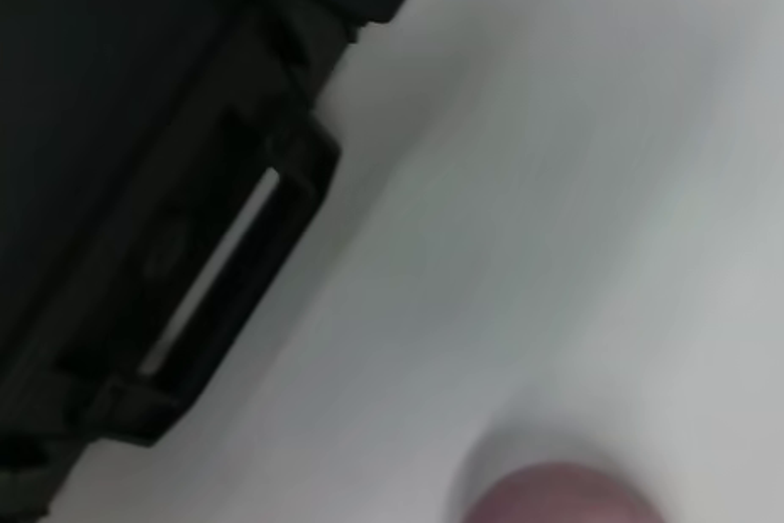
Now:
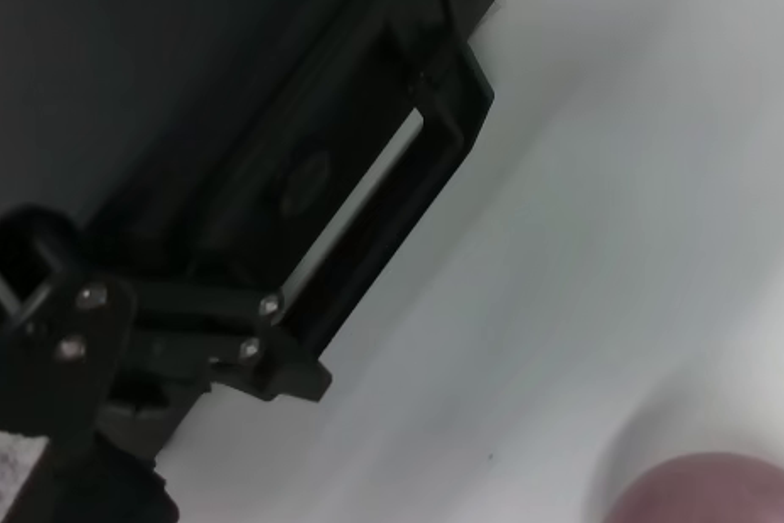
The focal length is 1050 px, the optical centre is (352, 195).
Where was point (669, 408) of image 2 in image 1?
[517, 421]
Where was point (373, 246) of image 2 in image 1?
[239, 295]
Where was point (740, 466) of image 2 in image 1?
[571, 474]
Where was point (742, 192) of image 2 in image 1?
[569, 221]
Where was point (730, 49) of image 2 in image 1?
[551, 93]
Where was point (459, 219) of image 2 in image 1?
[320, 262]
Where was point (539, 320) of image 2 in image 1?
[397, 350]
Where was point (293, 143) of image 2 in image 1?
[148, 218]
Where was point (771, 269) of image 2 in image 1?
[598, 290]
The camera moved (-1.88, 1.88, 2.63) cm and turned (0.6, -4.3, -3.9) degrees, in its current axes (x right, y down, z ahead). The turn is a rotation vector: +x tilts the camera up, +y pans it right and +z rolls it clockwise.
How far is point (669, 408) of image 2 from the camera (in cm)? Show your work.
Same point in image 1: (517, 421)
Lens distortion: small
Corrected for the turn = (517, 421) rotated by (-0.6, 4.3, 3.9) degrees = (583, 449)
Parallax in x = 583 - 669 = -86 px
Pixels from centre = 583 - 352 = 231 px
Depth = (focal length * move right - pixels from centre * move ahead) / parallax = (1050 * (-1.88) - 231 * 2.63) / (-86) = (-1974 - 607.53) / (-86) = -2581.53 / (-86) = 30.0 cm
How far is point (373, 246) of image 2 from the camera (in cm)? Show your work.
Same point in image 1: (239, 295)
Lens distortion: small
Corrected for the turn = (239, 295) rotated by (-0.6, 4.3, 3.9) degrees = (311, 300)
Parallax in x = 311 - 373 = -62 px
Pixels from centre = 311 - 352 = -41 px
Depth = (focal length * move right - pixels from centre * move ahead) / parallax = (1050 * (-1.88) - (-41) * 2.63) / (-62) = (-1974 - (-107.83)) / (-62) = -1866.17 / (-62) = 30.1 cm
